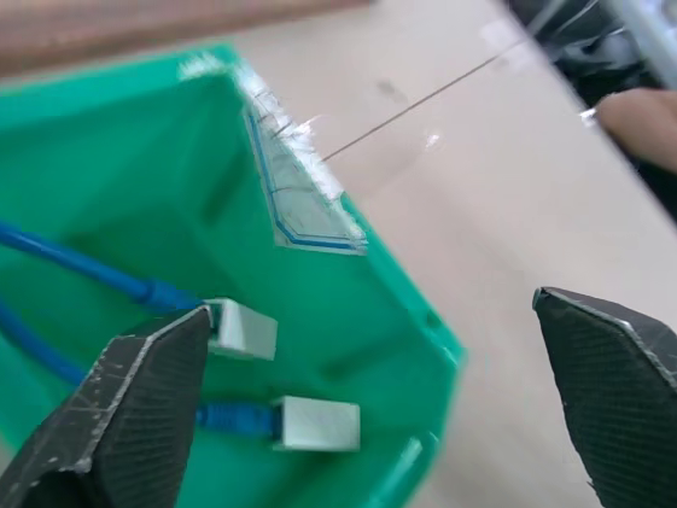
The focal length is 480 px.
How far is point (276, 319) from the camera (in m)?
0.211
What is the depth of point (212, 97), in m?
0.177
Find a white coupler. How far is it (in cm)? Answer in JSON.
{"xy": [244, 328], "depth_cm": 19.3}
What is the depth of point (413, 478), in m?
0.175
